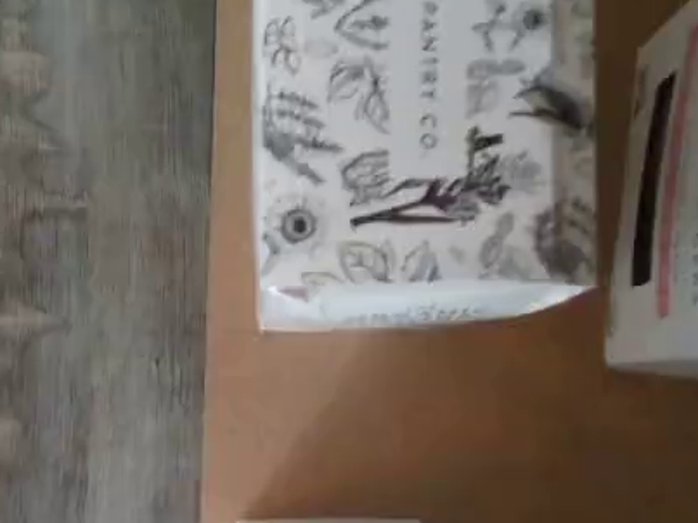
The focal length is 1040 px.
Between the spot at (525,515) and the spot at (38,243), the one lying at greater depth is the spot at (38,243).
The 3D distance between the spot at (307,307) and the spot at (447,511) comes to 187 mm.
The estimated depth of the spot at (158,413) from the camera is 438 mm.
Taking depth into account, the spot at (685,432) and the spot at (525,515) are 64 mm apart.
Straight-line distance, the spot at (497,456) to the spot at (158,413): 149 mm.
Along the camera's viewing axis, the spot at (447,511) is 371 mm out.
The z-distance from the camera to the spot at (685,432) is 380 mm.
